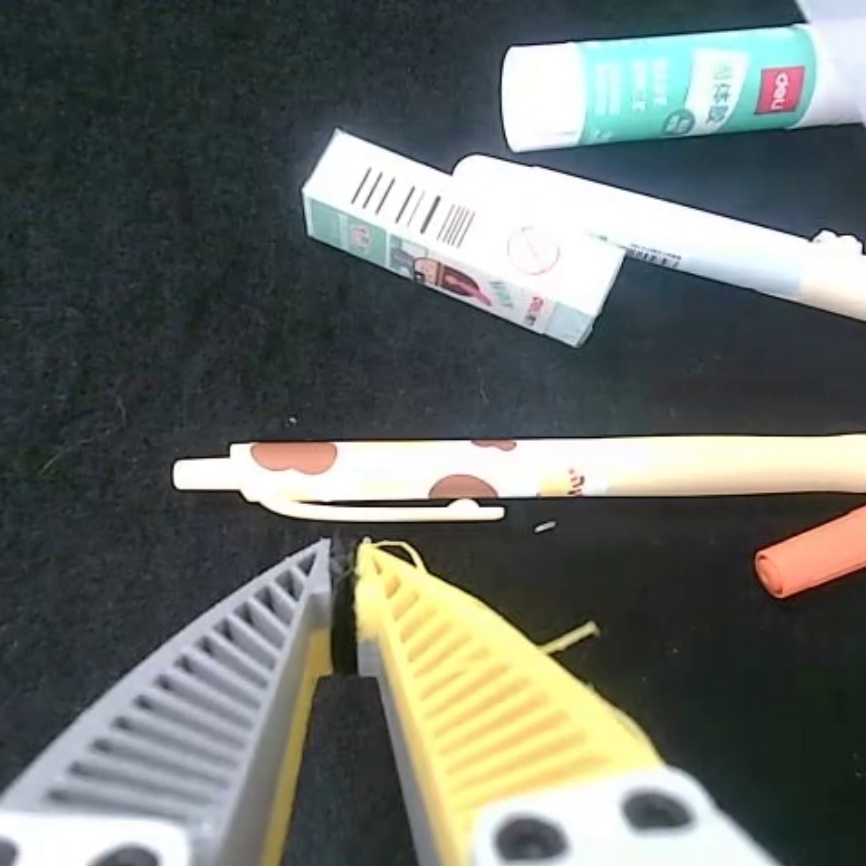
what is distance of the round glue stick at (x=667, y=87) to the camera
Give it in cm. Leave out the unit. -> 17.4
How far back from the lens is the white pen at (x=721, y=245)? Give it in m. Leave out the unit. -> 0.169
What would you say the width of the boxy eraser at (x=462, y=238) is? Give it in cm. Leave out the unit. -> 2.1
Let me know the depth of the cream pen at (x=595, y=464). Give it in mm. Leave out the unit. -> 155
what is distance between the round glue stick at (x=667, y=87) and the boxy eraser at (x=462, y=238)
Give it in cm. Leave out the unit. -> 5.7
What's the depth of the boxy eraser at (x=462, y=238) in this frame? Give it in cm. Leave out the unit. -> 16.1
